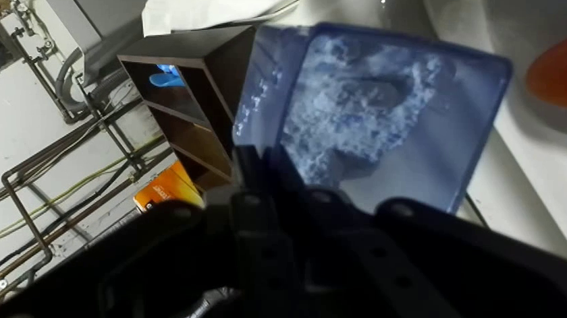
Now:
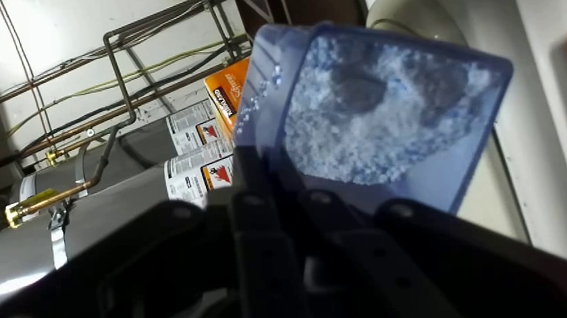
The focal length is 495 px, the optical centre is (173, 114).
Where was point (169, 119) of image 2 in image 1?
hidden
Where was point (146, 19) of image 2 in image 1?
[44, 150]
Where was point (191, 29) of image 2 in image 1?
[91, 151]
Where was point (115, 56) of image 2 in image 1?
[18, 195]
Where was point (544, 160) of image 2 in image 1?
[512, 196]
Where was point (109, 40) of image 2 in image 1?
[8, 179]
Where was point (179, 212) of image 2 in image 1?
on the gripper
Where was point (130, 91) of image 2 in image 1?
[40, 227]
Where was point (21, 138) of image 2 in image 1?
out of view
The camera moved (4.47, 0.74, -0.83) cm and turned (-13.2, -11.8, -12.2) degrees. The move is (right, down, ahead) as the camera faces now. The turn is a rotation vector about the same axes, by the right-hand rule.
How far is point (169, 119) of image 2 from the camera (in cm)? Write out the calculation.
Match in image 1: hidden, so can't triangulate
Depth by eye ≈ 213.3 cm
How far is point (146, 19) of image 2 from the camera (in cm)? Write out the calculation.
Match in image 1: (44, 150)
Lens distortion: small
Corrected for the turn = (44, 150) rotated by (13.2, 11.8, 12.2) degrees = (155, 19)
Shift in x = 155 − 146 = 9 px, too small to triangulate
Depth by eye ≈ 269.8 cm
